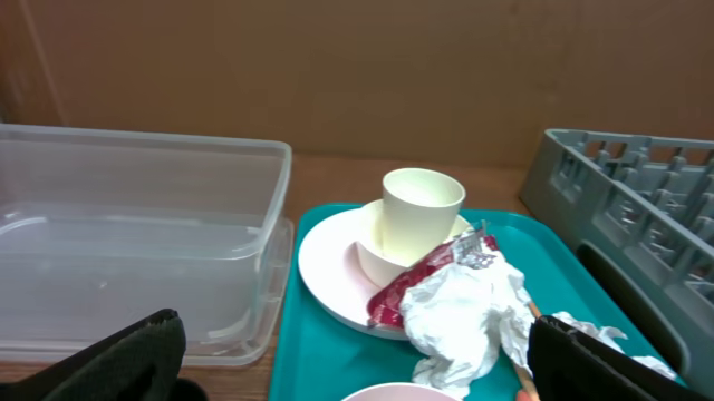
- range to the cup @ (x=420, y=224) from gripper tips: 222 mm
- the white bowl @ (x=383, y=269) lateral position vs fingertips: right 22 mm
- remaining stroke from the jaw tips to the white bowl @ (x=383, y=269): 187 mm
